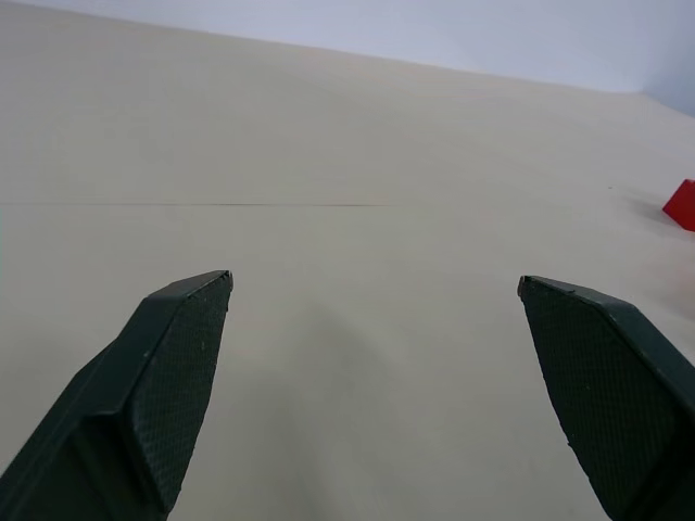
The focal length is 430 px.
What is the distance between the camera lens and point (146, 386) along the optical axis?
60 millimetres

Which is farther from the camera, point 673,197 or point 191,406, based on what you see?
point 673,197

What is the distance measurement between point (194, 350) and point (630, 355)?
0.072m

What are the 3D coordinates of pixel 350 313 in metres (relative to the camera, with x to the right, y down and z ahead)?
(0.002, 0.021, 0.175)

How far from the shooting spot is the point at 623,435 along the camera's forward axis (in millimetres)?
65

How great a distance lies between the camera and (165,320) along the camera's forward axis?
6.9 centimetres

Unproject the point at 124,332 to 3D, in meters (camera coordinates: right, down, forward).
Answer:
(-0.035, 0.011, 0.067)

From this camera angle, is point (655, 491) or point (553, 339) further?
point (553, 339)

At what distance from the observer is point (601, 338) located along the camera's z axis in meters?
0.072

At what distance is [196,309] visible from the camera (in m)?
0.079

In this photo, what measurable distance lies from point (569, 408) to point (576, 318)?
0.055 ft

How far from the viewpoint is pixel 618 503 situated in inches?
2.58

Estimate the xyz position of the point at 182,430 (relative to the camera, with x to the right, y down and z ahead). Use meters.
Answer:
(-0.027, 0.028, 0.072)

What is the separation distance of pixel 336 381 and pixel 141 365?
0.088 metres

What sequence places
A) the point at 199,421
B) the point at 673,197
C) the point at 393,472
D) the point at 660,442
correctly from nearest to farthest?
the point at 660,442, the point at 199,421, the point at 393,472, the point at 673,197

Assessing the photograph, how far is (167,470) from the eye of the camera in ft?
0.218

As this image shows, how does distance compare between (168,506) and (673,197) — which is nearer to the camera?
(168,506)

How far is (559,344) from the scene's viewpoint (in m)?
0.083

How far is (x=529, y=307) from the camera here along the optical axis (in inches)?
3.84

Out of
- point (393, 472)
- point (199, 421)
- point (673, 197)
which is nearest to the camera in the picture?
point (199, 421)

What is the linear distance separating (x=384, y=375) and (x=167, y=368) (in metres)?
0.096
